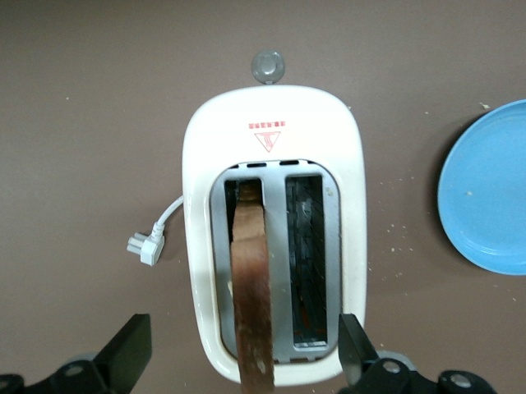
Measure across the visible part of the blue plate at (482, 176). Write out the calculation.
Physical size ≈ 17.0 cm
Opposite edges: (482, 116), (482, 267)
Size in the image = 267 - 116 = 151 px
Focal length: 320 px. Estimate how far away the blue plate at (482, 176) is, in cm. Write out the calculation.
Distance = focal length * physical size / size in the image = 320 * 17.0 / 151 = 36.0 cm
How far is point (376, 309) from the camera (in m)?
0.400
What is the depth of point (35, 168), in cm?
37.4
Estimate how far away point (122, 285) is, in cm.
39.5
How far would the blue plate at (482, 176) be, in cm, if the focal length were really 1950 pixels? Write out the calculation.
Distance = focal length * physical size / size in the image = 1950 * 17.0 / 151 = 219.5 cm
